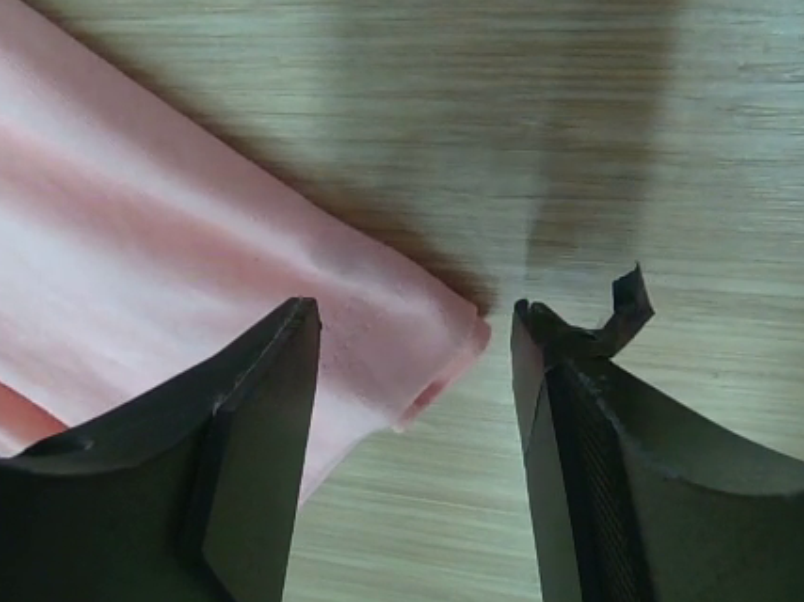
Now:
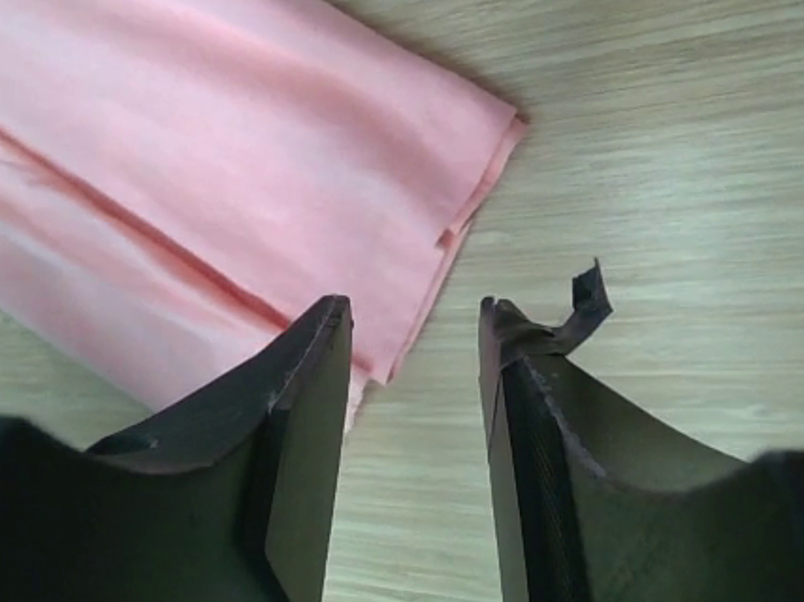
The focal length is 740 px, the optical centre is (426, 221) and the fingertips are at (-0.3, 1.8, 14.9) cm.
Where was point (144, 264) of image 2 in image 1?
out of view
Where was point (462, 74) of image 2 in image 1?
[414, 261]
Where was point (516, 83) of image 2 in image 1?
[489, 287]
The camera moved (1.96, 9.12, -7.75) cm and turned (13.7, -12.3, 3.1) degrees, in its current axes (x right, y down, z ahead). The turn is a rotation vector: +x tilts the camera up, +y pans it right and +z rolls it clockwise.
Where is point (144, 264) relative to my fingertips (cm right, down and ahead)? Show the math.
Same point in image 1: out of view, so can't triangulate
Estimated depth ≈ 30.5 cm
Right of the camera = (x - centre x) · depth / focal length = (144 - 426) · 30.5 / 740 = -11.6 cm
Down from the camera = (y - centre y) · depth / focal length = (264 - 221) · 30.5 / 740 = 1.8 cm
Offset = (right, down, depth) - fingertips = (-11.6, 1.8, 30.5) - (-0.3, 1.8, 14.9) = (-11.3, 0.0, 15.6) cm
If I closed now, would that point be between the fingertips? no
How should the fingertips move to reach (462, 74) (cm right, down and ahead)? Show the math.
Same point in image 1: (414, 261)
Lens distortion: small
With the camera's turn undone = (414, 261) rotated by (-13.7, 12.3, -3.1) degrees = (586, 444)
Parallax in y = 444 - 74 = 370 px
Pixels from centre = 444 - 221 = 223 px
Depth = (focal length · move down - pixels from centre · move ahead) / parallax = (740 · 9.12 - 223 · (-7.75)) / 370 = (6748.8 - (-1728.25)) / 370 = 8477.05 / 370 = 22.9 cm
Right of the camera = (x - centre x) · depth / focal length = (462 - 426) · 22.9 / 740 = 1.1 cm
Down from the camera = (y - centre y) · depth / focal length = (74 - 221) · 22.9 / 740 = -4.5 cm
Offset = (right, down, depth) - fingertips = (1.1, -4.5, 22.9) - (-0.3, 1.8, 14.9) = (1.4, -6.3, 8.0) cm
If I closed now, would that point be between the fingertips? no
